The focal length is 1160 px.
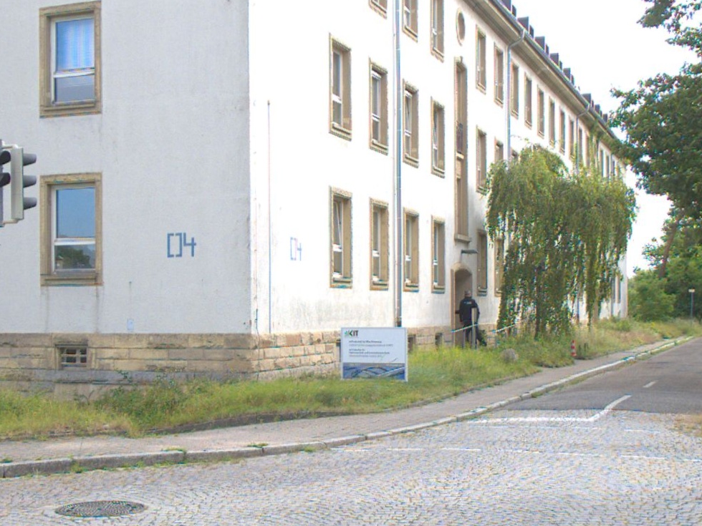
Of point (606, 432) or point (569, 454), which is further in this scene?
point (606, 432)

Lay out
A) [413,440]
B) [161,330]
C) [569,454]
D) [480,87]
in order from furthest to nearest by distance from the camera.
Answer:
1. [480,87]
2. [161,330]
3. [413,440]
4. [569,454]

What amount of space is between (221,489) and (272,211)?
45.0ft

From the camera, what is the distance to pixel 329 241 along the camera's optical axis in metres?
27.0

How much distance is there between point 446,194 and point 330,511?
28409mm

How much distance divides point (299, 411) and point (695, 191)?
43.0 feet

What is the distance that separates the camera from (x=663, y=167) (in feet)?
90.6

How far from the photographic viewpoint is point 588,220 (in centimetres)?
3891

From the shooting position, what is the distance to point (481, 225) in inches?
1646

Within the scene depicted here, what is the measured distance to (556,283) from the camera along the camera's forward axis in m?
40.5

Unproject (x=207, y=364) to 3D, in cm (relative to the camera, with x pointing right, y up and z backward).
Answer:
(-290, -195, -2319)

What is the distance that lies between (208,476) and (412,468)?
2.09 metres

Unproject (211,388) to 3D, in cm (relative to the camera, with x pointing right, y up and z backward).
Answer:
(-261, -224, -2150)

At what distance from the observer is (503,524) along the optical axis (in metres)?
8.50

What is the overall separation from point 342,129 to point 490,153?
1637 centimetres

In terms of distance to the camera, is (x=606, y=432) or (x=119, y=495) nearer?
(x=119, y=495)

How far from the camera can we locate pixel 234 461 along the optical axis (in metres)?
13.5

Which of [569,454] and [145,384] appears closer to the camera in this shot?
[569,454]

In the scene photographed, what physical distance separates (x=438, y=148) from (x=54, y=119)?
15.4 meters

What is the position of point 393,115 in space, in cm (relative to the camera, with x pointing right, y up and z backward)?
(116, 384, -3199)

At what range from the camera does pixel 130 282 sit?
2385 cm

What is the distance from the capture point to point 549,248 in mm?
41041

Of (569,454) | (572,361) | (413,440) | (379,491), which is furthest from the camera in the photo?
(572,361)
